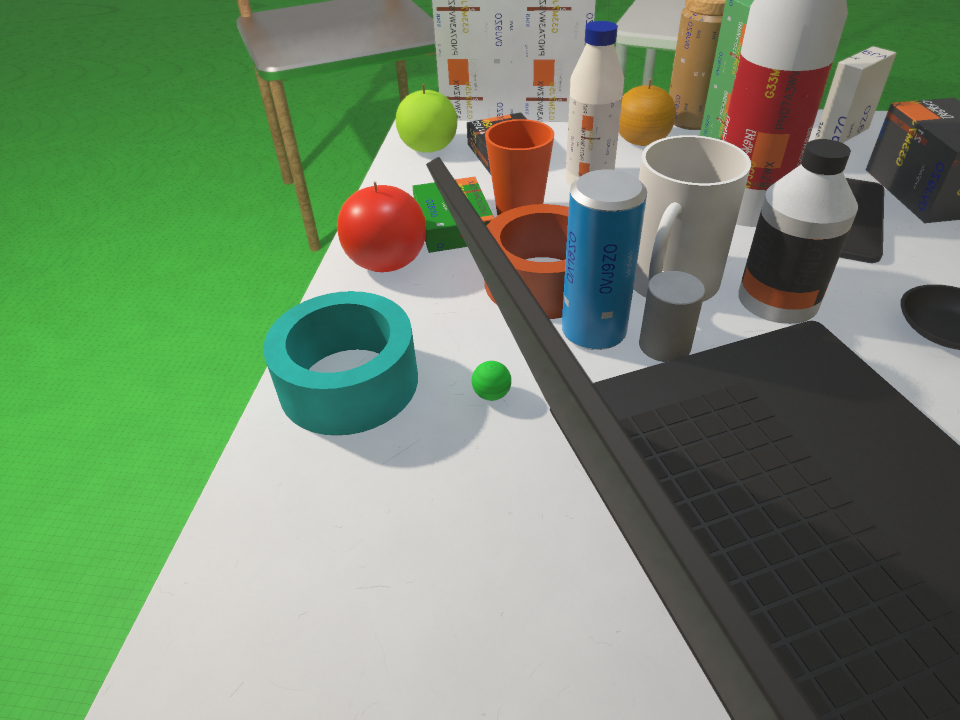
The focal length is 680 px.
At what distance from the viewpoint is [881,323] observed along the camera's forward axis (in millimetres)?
560

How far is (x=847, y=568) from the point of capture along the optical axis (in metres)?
0.389

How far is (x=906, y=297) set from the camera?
0.557 meters

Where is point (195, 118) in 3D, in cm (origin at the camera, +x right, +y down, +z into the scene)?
(-98.9, -83.9, 238.0)

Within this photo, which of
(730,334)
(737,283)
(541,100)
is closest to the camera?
(730,334)

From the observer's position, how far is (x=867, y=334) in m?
0.551

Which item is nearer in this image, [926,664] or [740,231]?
[926,664]

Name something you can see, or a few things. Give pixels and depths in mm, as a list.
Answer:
- ball (491, 380): 492 mm
- mug (690, 208): 522 mm

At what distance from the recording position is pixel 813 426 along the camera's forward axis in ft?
1.534

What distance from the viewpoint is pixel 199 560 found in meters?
0.423

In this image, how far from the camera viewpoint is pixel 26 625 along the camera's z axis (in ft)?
3.422

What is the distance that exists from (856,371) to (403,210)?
380mm

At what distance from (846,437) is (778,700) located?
0.355 meters

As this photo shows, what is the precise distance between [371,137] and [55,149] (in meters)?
1.038

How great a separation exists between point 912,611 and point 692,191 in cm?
30.7

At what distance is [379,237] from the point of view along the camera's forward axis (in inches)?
23.07

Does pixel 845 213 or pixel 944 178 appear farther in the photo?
pixel 944 178

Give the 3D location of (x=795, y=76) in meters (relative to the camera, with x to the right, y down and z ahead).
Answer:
(0.262, -0.236, 0.570)
